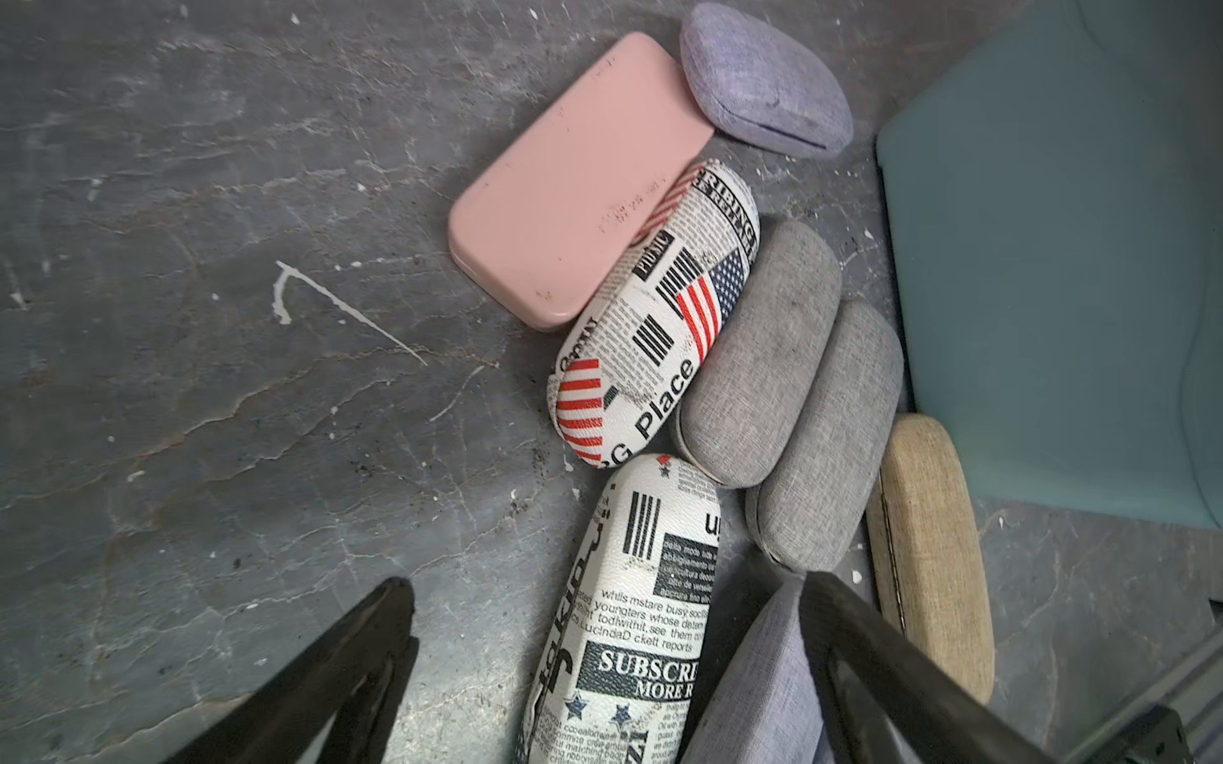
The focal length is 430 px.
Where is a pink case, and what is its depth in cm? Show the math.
Location: (545, 221)
Opposite edges: (531, 127), (635, 232)
Apparent size = √((635 - 531)² + (232 - 127)²) = 148 px
True size ≈ 6.7 cm
Depth = focal length · true size / apparent size = 430 · 6.7 / 148 = 19.5 cm
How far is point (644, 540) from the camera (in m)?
0.178
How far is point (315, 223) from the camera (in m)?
0.187
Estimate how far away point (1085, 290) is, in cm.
21.5
